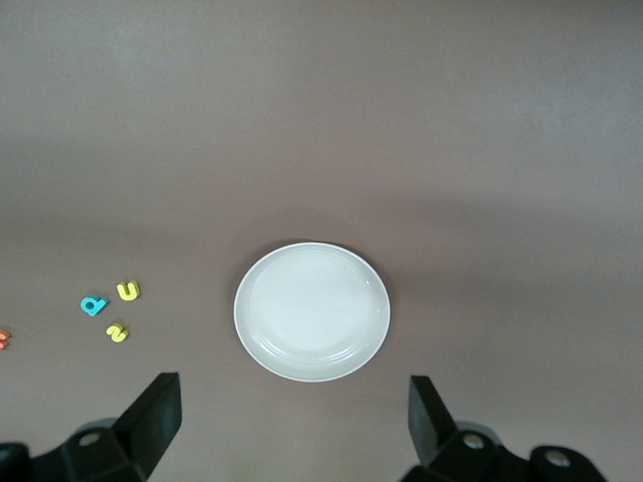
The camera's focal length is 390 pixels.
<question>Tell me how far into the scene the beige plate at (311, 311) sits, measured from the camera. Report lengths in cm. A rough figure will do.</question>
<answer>Around 51 centimetres</answer>
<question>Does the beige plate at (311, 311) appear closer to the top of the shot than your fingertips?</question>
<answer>Yes</answer>
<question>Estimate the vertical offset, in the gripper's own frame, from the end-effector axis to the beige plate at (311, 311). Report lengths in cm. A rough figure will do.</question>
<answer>Down by 7 centimetres</answer>
